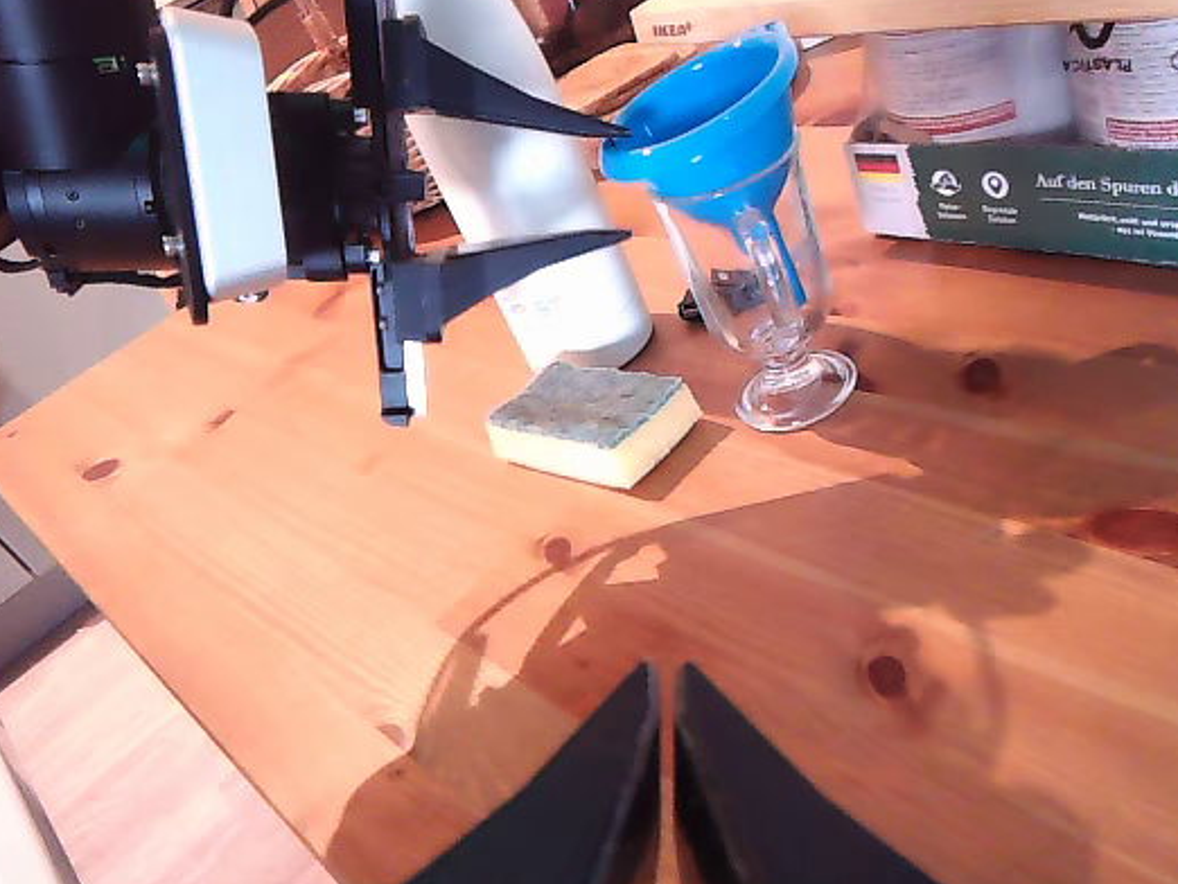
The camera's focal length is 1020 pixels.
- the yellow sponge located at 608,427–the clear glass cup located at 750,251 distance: 4.0 in
